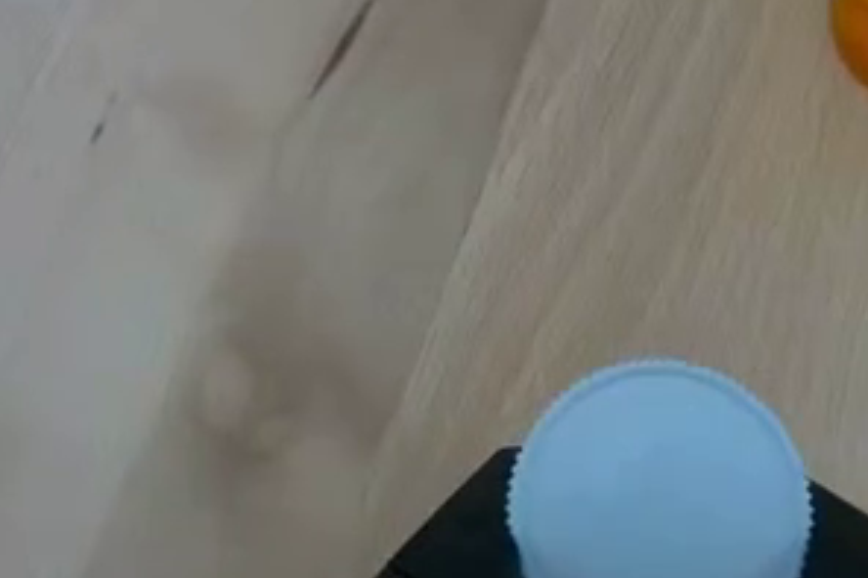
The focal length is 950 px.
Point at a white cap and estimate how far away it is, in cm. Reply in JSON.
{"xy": [658, 503], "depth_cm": 8.2}
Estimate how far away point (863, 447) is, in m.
0.16
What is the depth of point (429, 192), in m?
0.21
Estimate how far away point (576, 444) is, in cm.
8.4
